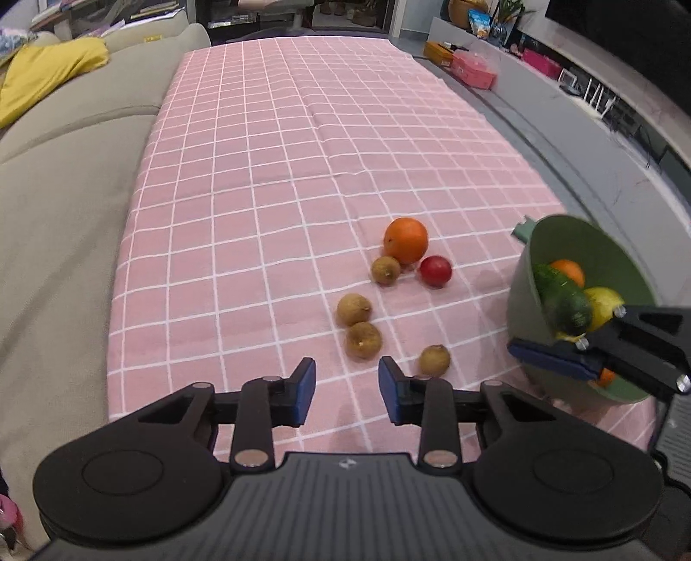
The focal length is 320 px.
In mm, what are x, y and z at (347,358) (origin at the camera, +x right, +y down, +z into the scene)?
(-2, 58, 256)

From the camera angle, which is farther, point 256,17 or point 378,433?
point 256,17

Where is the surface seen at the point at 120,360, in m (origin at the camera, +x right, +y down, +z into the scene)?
(-0.200, 0.065, 0.226)

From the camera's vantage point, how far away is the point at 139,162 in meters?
0.387

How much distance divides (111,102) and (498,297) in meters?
0.821

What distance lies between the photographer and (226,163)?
372mm

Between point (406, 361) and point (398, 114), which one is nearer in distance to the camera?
point (406, 361)

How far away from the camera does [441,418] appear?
77 millimetres

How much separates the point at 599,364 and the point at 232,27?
2758 millimetres

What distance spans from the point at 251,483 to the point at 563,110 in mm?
1966

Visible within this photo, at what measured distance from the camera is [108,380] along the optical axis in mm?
214

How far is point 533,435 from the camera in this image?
0.063 m

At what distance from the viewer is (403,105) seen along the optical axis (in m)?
0.512

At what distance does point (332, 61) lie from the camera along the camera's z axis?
0.620 metres

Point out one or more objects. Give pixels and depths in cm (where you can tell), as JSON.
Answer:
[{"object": "yellow cushion", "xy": [47, 74]}, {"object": "beige sofa", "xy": [64, 194]}, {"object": "small red fruit", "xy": [435, 271], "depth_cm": 29.1}, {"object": "pink checked cloth", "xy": [302, 150], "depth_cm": 39.8}, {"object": "green bowl", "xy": [522, 297], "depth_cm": 22.2}]

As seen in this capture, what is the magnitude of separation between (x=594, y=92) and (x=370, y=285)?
1935 mm

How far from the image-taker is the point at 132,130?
0.433 m

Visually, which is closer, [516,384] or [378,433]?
[378,433]
